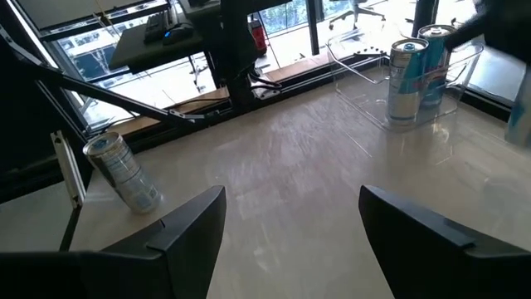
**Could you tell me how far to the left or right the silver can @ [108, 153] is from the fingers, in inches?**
9.3 inches left.

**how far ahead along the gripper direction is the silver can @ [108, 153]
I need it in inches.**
~9.8 inches.

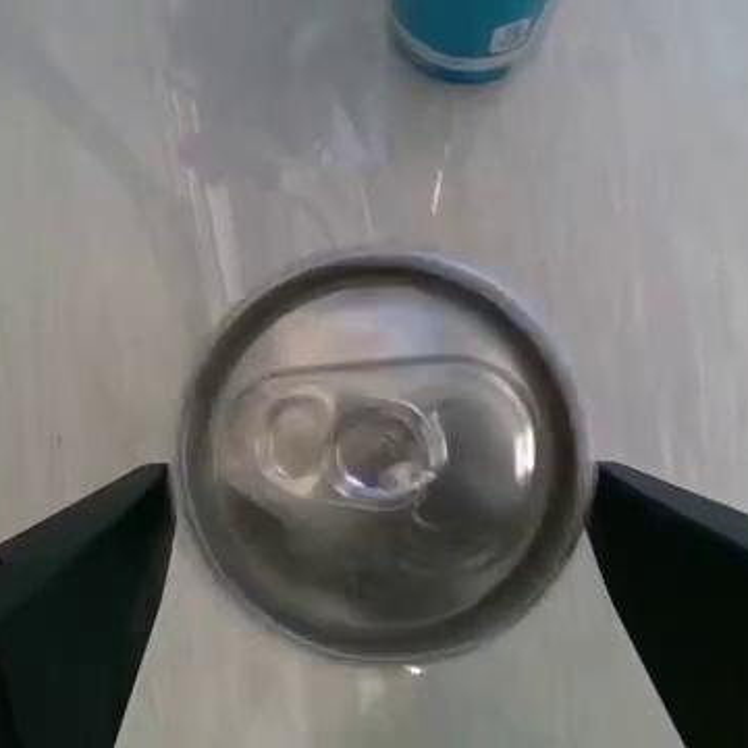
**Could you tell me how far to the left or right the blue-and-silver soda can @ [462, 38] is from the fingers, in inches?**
1.2 inches right.

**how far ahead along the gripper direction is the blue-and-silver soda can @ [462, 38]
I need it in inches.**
~4.6 inches.

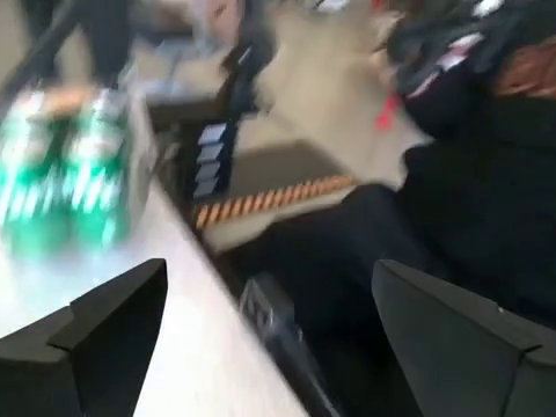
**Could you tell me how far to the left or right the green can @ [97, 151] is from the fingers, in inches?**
6.4 inches left.

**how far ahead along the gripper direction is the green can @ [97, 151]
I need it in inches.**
~11.6 inches.

